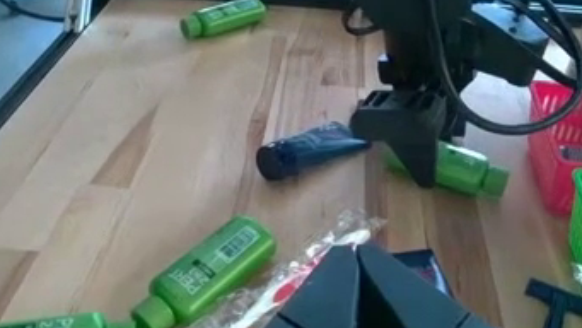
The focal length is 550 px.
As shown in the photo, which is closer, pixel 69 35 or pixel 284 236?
pixel 284 236

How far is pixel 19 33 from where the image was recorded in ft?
7.453

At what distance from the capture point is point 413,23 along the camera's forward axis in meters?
0.308

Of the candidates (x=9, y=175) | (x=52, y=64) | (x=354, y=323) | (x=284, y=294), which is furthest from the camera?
(x=52, y=64)

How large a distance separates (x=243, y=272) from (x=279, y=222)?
66 millimetres

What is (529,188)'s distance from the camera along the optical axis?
438 mm

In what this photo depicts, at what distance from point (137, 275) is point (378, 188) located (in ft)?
0.626

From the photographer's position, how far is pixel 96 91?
53.0cm

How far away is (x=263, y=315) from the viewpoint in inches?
13.15

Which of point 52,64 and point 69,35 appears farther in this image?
point 69,35

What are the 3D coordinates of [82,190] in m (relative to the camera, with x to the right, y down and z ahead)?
(-0.157, 0.020, 0.423)

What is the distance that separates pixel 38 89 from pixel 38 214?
172mm

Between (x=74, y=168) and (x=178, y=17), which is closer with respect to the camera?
(x=74, y=168)

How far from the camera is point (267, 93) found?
0.535m

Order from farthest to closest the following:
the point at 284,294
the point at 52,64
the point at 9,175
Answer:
the point at 52,64 → the point at 9,175 → the point at 284,294

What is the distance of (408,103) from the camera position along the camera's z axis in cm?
35.7

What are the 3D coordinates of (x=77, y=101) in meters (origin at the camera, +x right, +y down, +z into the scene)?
(-0.195, -0.057, 0.514)

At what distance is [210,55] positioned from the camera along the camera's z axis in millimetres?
590

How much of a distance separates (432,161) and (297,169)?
0.104 metres

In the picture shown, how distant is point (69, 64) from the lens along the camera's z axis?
1.862ft

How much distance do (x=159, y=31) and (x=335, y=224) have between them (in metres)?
0.347

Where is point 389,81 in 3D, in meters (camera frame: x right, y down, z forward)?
(0.073, -0.061, 0.406)

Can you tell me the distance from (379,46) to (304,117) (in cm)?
16.7
